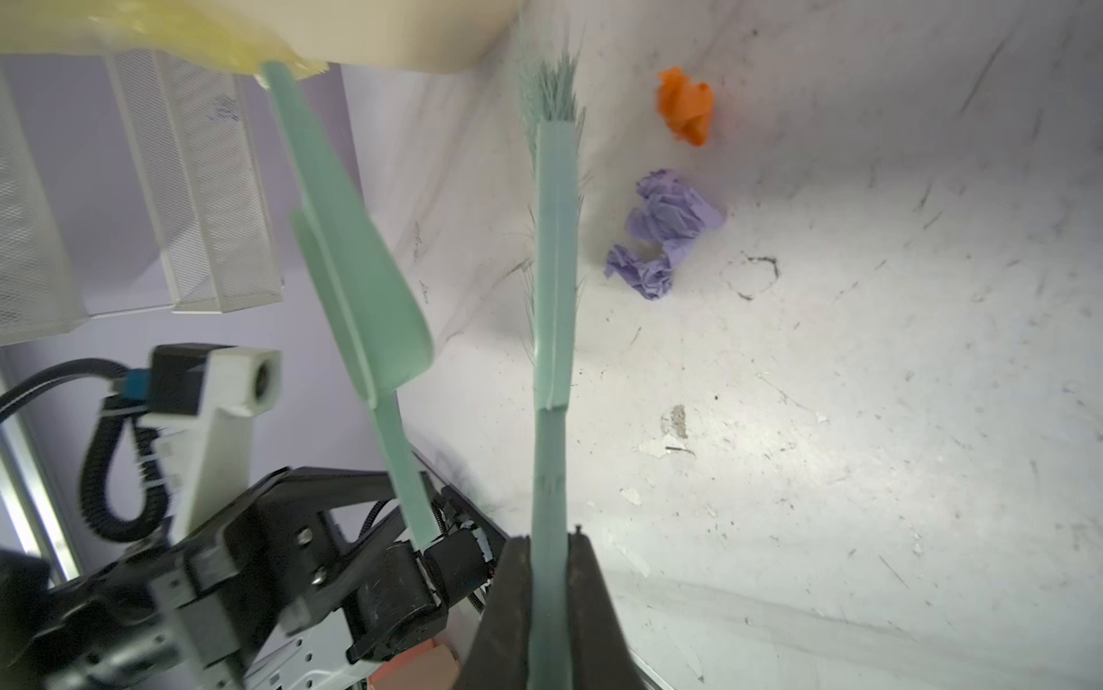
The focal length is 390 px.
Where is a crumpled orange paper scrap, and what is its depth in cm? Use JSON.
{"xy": [686, 107], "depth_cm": 17.2}
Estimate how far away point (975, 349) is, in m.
0.124
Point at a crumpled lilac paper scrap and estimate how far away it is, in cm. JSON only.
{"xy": [668, 230], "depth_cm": 19.4}
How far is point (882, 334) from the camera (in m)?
0.141
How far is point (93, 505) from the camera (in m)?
0.191
